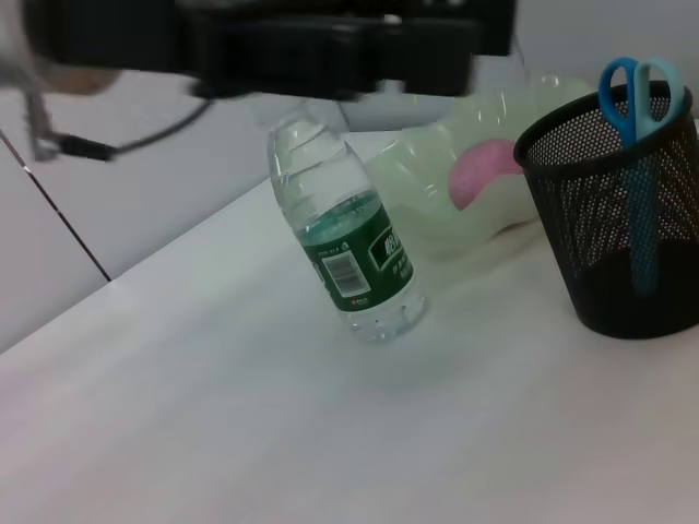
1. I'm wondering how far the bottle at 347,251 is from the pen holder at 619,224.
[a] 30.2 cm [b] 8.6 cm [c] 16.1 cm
c
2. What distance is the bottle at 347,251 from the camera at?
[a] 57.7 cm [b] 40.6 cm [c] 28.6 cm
b
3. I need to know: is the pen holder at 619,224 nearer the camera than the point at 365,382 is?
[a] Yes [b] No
a
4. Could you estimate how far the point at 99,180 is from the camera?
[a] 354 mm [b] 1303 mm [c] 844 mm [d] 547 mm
c
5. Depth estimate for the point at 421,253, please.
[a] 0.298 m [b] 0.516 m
b
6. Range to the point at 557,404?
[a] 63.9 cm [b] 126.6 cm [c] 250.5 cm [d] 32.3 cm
d
